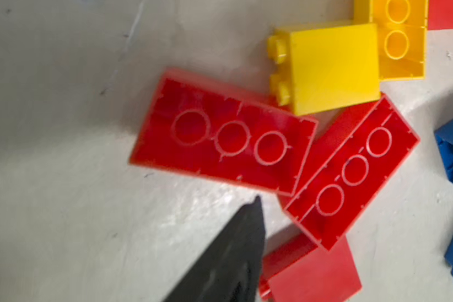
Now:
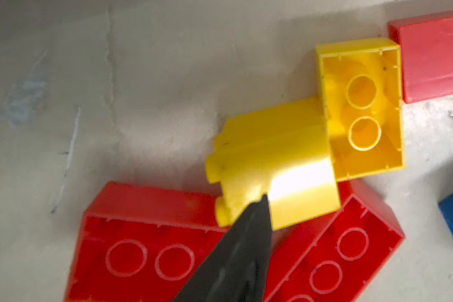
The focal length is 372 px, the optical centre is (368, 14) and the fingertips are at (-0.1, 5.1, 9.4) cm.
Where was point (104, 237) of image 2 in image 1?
[173, 105]
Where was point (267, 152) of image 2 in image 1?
[325, 40]
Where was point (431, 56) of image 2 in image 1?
out of view
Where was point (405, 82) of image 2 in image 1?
[429, 9]
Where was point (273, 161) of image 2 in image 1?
[330, 48]
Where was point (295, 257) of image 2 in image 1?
[334, 146]
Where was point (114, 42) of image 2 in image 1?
out of view
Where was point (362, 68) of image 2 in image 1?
out of view
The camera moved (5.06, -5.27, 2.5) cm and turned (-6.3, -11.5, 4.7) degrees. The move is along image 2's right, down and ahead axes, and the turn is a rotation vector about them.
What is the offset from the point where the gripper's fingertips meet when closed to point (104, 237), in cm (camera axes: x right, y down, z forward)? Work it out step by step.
Same point in image 1: (173, 105)
Lens distortion: small
Without the rotation = (173, 105) rotated by (6.3, 11.5, -4.7) degrees = (269, 69)
Shift in y = 69 - 237 = -168 px
Pixels from centre = 69 - 14 = 55 px
Depth = (focal length * move down - pixels from centre * move ahead) / shift = (372 * (-5.27) - 55 * 2.5) / (-168) = (-1960.44 - 137.5) / (-168) = -2097.94 / (-168) = 12.5 cm
Right of the camera ≈ -8.9 cm
Down from the camera ≈ 7.0 cm
From the fingertips = (right, down, depth) - fingertips = (-8.9, 7.0, 12.5) - (-0.1, 5.1, 9.4) = (-8.8, 1.9, 3.1) cm
Would the fingertips close on that exact spot? no
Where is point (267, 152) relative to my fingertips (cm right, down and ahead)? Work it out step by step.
Same point in image 1: (325, 40)
Lens distortion: small
Without the rotation = (325, 40) rotated by (6.3, 11.5, -4.7) degrees = (401, -1)
Shift in y = -1 - 152 = -153 px
Pixels from centre = -1 - 14 = -15 px
Depth = (focal length * move down - pixels from centre * move ahead) / shift = (372 * (-5.27) - (-15) * 2.5) / (-153) = (-1960.44 - (-37.5)) / (-153) = -1922.94 / (-153) = 12.6 cm
Right of the camera ≈ -3.4 cm
Down from the camera ≈ 4.3 cm
From the fingertips = (right, down, depth) - fingertips = (-3.4, 4.3, 12.6) - (-0.1, 5.1, 9.4) = (-3.3, -0.8, 3.2) cm
Would the fingertips close on that exact spot? no
